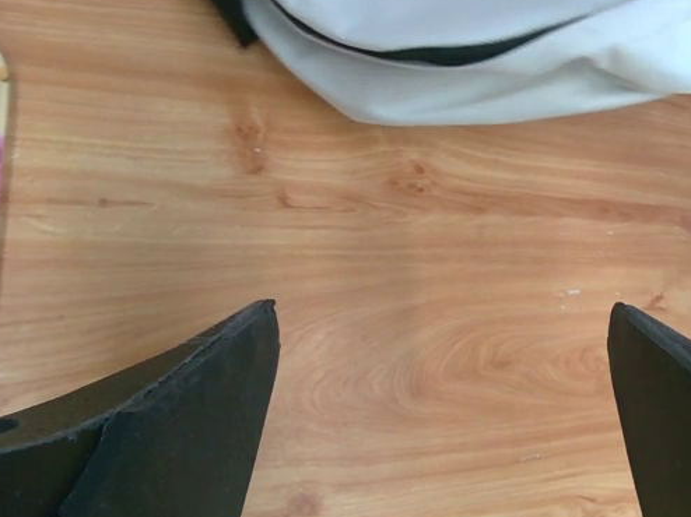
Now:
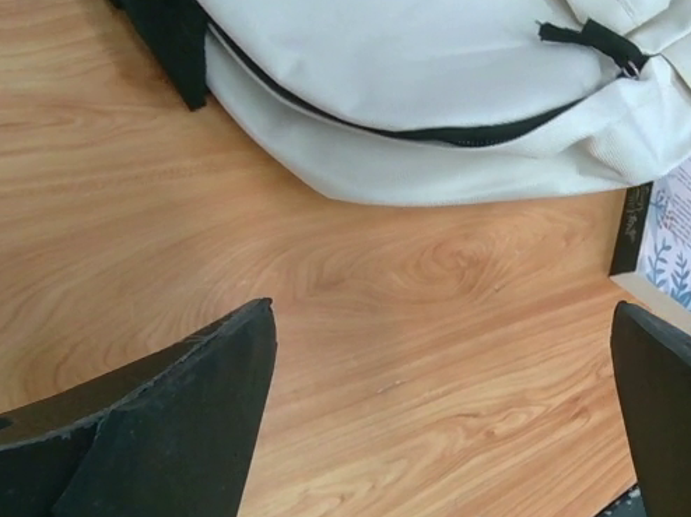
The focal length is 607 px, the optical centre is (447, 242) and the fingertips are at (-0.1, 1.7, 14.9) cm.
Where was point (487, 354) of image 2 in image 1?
[609, 449]
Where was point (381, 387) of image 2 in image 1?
[524, 457]
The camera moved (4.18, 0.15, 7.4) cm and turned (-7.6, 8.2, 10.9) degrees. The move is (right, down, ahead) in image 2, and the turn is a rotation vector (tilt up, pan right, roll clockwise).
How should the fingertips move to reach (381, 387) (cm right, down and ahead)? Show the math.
In image 1: (524, 457)
Lens distortion: small
Corrected for the turn = (524, 457) rotated by (7.6, -8.2, -10.9) degrees = (466, 359)
Parallax in x = 466 - 381 = 85 px
Pixels from centre = 466 - 447 = 19 px
Depth = (focal length * move right - pixels from centre * move ahead) / parallax = (607 * 4.18 - 19 * 7.4) / 85 = (2537.26 - 140.6) / 85 = 2396.66 / 85 = 28.2 cm
Right of the camera = (x - centre x) * depth / focal length = (381 - 447) * 28.2 / 607 = -3.1 cm
Down from the camera = (y - centre y) * depth / focal length = (387 - 242) * 28.2 / 607 = 6.7 cm
Offset = (right, down, depth) - fingertips = (-3.1, 6.7, 28.2) - (-0.1, 1.7, 14.9) = (-3.0, 5.0, 13.3) cm
Between the fingers? no
